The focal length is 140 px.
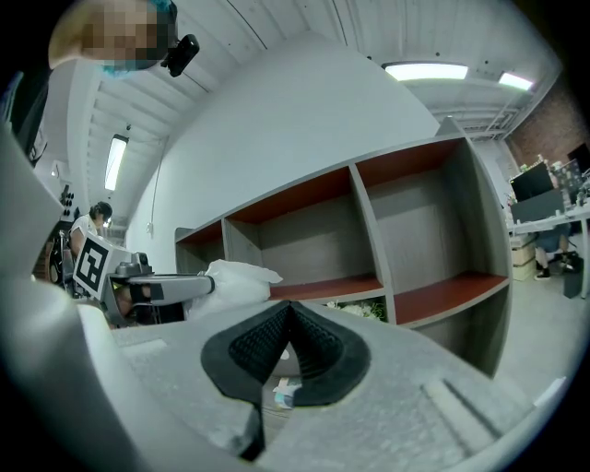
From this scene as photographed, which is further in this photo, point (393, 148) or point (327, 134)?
point (327, 134)

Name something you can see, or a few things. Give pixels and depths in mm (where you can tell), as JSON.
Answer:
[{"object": "small blue-and-white box", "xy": [284, 394]}, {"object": "pack", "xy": [239, 276], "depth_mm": 167}]

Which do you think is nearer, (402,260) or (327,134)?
(402,260)

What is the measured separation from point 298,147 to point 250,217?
26.4cm

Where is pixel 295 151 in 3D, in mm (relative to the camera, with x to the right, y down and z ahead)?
(2, -259, 401)

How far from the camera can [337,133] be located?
0.35 m

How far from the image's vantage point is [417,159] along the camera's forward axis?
0.21 meters

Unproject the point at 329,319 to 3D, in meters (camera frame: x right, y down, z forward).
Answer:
(0.020, 0.049, 0.072)

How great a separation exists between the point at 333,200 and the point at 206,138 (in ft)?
2.70

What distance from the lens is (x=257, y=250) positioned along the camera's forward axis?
40.6 cm

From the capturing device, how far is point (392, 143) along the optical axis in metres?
0.29

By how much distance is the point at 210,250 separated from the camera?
0.51 meters

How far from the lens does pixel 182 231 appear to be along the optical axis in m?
0.45

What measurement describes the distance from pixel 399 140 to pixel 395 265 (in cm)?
33.1

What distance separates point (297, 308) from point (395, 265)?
298 mm

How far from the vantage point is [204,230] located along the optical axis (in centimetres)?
37.5

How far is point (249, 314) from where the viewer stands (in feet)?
0.25

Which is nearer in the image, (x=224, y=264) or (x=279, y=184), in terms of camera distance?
(x=224, y=264)
